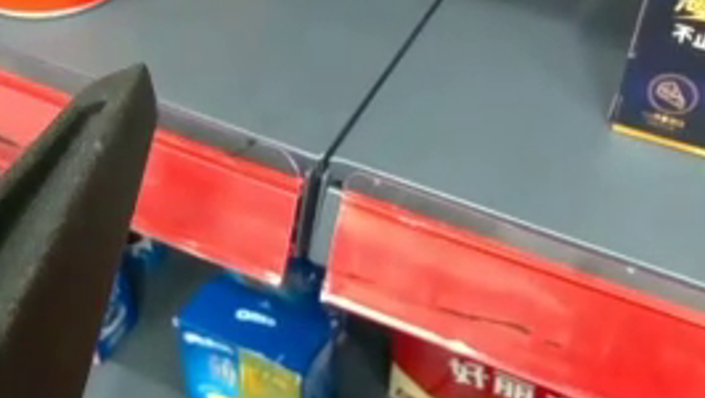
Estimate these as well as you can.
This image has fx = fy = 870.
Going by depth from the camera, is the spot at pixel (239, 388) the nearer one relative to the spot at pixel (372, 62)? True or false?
False
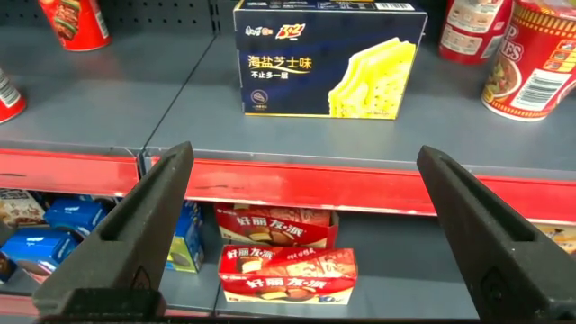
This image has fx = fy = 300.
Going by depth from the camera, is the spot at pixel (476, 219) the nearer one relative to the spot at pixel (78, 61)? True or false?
True
